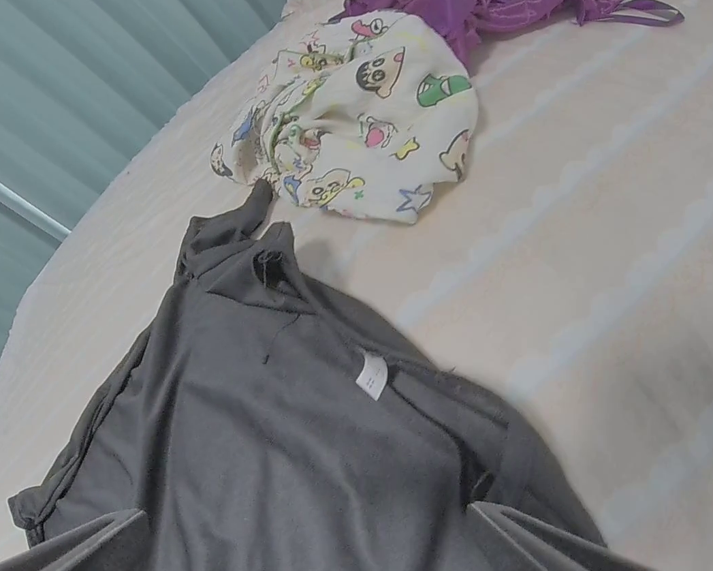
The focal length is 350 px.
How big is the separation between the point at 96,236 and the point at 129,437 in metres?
0.71

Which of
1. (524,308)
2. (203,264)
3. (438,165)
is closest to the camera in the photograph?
(524,308)

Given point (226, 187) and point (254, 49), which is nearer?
point (226, 187)

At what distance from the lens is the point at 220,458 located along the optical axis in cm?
21.7

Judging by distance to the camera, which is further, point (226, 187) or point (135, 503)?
point (226, 187)

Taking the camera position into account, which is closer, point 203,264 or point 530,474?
point 530,474

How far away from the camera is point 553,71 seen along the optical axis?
11.39 inches

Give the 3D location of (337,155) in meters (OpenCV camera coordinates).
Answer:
(-0.014, -0.110, 0.294)

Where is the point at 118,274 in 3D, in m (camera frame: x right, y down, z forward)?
(-0.396, -0.028, 0.514)

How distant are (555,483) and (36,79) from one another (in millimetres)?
1773

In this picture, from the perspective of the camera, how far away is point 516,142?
0.857 feet

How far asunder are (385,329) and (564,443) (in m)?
0.11

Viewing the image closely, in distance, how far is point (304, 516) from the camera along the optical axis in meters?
0.17

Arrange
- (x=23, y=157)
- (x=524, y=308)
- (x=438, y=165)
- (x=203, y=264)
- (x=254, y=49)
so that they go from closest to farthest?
1. (x=524, y=308)
2. (x=438, y=165)
3. (x=203, y=264)
4. (x=254, y=49)
5. (x=23, y=157)

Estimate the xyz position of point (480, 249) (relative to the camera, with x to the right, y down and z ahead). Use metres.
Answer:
(0.079, -0.024, 0.225)

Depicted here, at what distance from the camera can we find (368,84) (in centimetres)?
29.1

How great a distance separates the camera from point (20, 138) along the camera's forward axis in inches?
40.01

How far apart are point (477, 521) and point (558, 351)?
0.382ft

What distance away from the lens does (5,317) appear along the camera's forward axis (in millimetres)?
1344

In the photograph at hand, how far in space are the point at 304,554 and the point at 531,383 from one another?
15.0 centimetres

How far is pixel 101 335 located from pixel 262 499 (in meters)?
0.41

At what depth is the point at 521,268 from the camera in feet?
0.67

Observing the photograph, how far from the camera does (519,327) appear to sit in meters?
0.19
